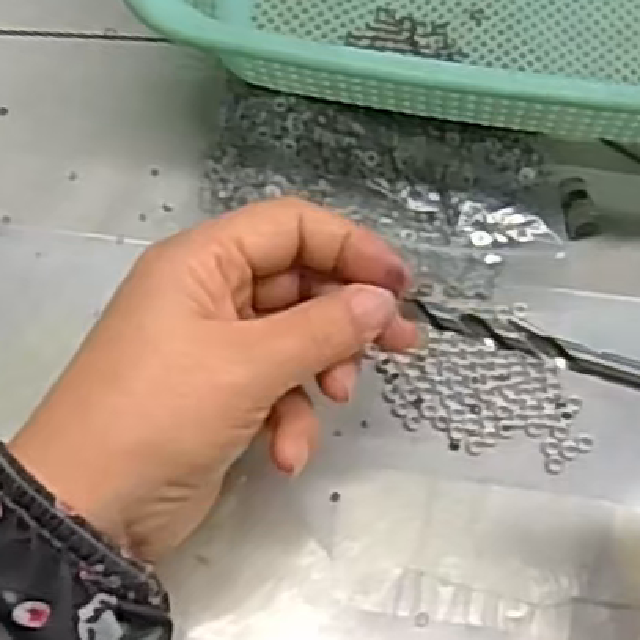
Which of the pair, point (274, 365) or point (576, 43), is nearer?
point (274, 365)

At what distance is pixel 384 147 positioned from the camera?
39.3 cm

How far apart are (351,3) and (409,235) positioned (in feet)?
0.366

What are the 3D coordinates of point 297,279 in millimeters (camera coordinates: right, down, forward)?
(-6, -13, 303)

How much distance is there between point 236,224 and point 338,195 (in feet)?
0.348

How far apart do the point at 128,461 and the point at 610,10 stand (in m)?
0.283

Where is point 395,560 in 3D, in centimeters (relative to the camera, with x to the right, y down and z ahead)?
(2.4, 7.5, 32.1)

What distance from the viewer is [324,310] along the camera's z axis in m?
0.280

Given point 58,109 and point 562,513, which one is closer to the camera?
point 562,513

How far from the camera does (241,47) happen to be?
333 mm

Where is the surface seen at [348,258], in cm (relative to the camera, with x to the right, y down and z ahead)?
(0.8, -1.8, 29.0)

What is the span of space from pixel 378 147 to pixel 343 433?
0.393 ft

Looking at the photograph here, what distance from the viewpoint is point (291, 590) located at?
31.8 cm

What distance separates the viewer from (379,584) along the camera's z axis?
1.043 ft

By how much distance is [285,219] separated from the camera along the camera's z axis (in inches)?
11.25

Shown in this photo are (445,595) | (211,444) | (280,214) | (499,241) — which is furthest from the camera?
(499,241)

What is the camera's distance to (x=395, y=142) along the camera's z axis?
0.393 meters

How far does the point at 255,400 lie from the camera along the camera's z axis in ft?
0.864

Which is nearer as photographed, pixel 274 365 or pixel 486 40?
pixel 274 365

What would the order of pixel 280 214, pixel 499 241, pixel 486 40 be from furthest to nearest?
pixel 486 40 → pixel 499 241 → pixel 280 214

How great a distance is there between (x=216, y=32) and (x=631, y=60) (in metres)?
0.178

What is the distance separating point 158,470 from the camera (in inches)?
9.96
